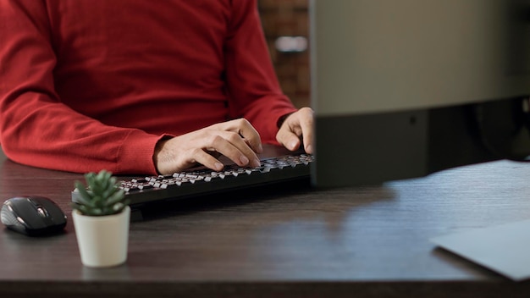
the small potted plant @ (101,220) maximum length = 0.11 m
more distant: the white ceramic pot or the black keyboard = The black keyboard
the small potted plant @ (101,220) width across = 0.07 m
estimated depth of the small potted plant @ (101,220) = 1.22 m
